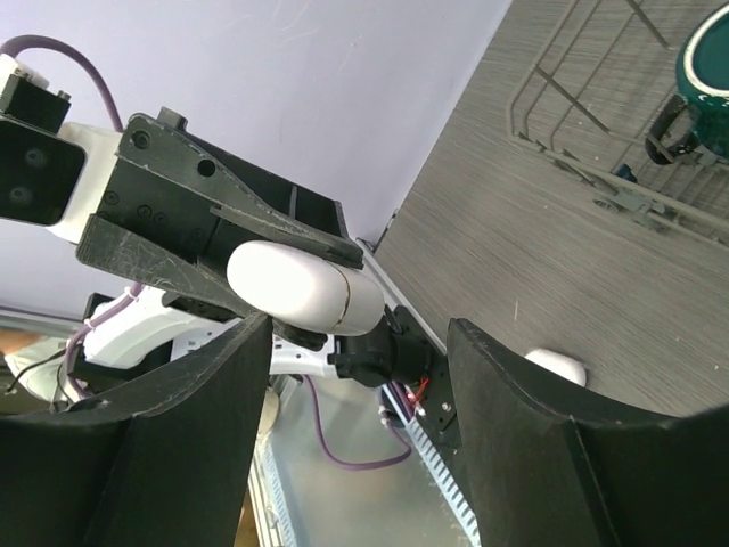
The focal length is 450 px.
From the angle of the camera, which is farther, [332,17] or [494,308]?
[332,17]

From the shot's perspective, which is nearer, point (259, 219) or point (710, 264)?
point (259, 219)

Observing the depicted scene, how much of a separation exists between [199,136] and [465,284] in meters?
0.443

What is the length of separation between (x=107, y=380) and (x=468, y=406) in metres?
0.469

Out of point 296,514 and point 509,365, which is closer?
point 509,365

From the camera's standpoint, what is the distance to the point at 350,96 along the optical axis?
2.331ft

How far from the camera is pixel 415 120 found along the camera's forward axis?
0.772 meters

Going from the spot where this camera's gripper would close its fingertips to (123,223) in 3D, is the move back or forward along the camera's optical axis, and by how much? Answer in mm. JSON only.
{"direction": "forward", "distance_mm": 55}

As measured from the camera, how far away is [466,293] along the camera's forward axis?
58.6 centimetres

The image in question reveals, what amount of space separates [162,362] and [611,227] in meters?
0.510

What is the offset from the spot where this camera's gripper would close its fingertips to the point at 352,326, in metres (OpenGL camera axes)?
(-0.002, 0.001, 0.005)

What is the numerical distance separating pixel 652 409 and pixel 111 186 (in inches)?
16.83

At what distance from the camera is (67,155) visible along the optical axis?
0.665 feet

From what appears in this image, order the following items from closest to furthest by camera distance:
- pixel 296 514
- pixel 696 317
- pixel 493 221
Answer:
pixel 696 317, pixel 493 221, pixel 296 514

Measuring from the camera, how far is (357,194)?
80.5cm

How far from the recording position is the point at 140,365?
0.487 metres

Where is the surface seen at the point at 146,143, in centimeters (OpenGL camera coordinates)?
(-9.5, 5.6, -19.0)

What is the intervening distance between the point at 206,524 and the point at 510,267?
0.495 meters

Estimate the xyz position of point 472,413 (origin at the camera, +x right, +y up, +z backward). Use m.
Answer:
(0.027, -0.036, -0.113)

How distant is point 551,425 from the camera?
0.066m

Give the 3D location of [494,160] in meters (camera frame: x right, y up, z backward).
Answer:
(0.174, 0.153, -0.603)

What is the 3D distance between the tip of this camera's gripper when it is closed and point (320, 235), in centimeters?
3.5

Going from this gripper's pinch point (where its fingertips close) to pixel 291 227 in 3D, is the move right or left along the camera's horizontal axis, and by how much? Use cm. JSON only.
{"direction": "left", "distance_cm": 2.4}

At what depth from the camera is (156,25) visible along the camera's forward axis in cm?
57.4

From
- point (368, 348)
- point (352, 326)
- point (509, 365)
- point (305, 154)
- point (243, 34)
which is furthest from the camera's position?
point (305, 154)

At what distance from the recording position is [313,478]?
0.767m

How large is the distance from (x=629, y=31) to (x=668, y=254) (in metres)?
0.263
